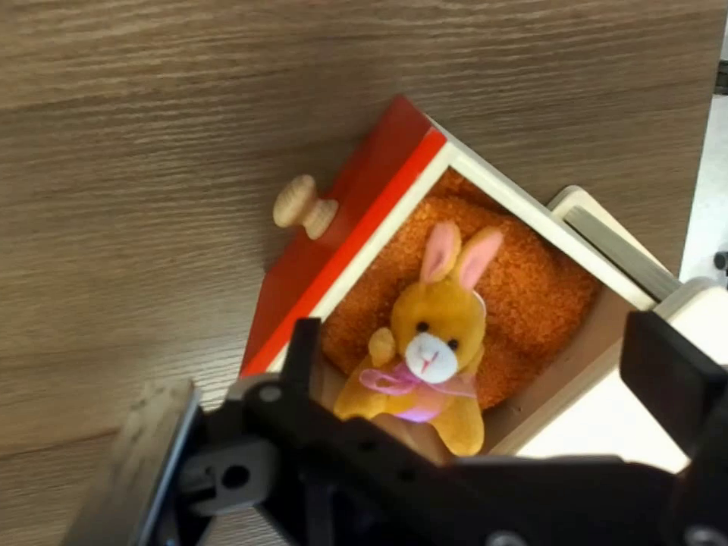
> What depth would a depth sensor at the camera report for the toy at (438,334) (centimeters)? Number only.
22.0
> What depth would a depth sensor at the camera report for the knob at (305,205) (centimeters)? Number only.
24.0
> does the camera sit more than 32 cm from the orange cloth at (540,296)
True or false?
False
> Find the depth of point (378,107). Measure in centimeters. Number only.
27.0
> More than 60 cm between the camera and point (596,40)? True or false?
False
